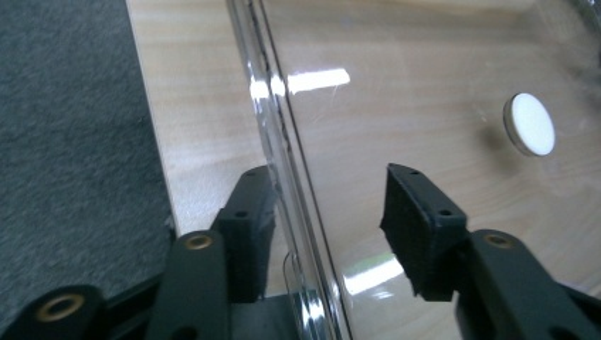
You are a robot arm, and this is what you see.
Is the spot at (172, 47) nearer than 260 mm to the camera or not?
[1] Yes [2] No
[1]
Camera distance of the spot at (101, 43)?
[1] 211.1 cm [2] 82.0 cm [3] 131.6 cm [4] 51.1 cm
[2]
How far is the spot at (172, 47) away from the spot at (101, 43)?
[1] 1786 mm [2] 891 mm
[2]
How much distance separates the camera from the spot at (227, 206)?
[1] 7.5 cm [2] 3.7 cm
[1]
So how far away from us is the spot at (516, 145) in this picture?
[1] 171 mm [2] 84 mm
[1]
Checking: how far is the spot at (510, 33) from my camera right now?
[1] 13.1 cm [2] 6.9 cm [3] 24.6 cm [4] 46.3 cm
[3]
